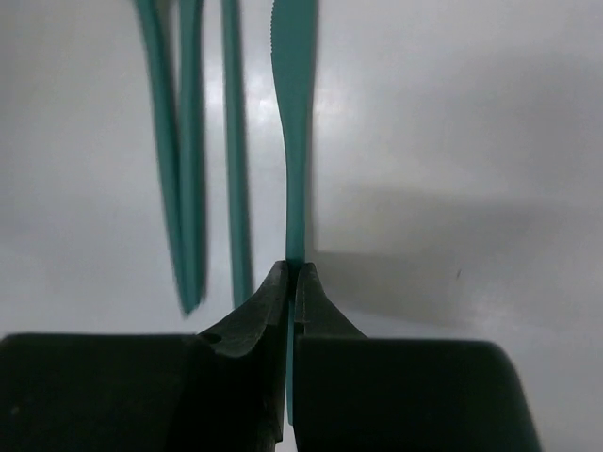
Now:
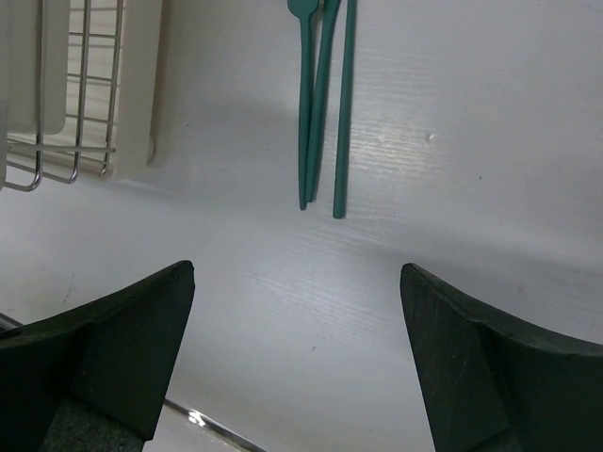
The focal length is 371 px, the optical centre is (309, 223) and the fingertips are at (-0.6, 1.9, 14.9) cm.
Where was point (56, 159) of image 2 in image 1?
out of view
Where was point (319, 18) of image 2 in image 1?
[173, 1]
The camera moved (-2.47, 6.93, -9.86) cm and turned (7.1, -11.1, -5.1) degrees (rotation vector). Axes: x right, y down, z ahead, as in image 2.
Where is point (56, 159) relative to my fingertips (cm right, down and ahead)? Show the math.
Same point in image 1: out of view, so can't triangulate
Depth ~ 25.0 cm
Right of the camera ~ -17.3 cm
Down from the camera ~ -4.4 cm
Offset = (right, down, depth) - fingertips = (-17.3, -4.4, 25.0) - (-0.6, 1.9, 14.9) = (-16.7, -6.3, 10.1) cm
Is that point where the fingertips would close? no
